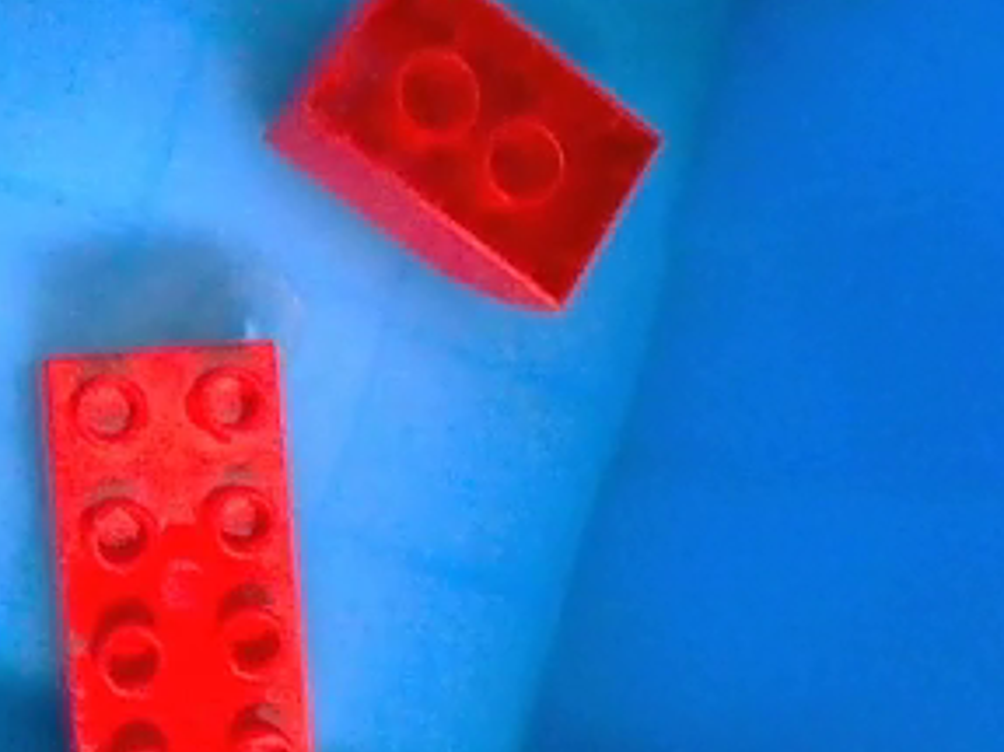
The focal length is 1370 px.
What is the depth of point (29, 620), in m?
0.20
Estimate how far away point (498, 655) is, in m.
0.22
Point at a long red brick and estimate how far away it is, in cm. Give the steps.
Position in the image: (180, 578)
Edge pixels: (58, 602), (298, 580)
Size in the image = sqrt((298 - 58)^2 + (602 - 580)^2) = 241 px
Actual size: about 3.2 cm
Distance = focal length * actual size / size in the image = 1370 * 3.2 / 241 = 18.2 cm
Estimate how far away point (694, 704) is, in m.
0.19
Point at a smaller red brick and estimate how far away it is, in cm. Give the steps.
Position in the image: (470, 159)
Edge pixels: (337, 35), (605, 243)
Size in the image = sqrt((605 - 337)^2 + (243 - 35)^2) = 339 px
Actual size: about 4.9 cm
Distance = focal length * actual size / size in the image = 1370 * 4.9 / 339 = 19.8 cm
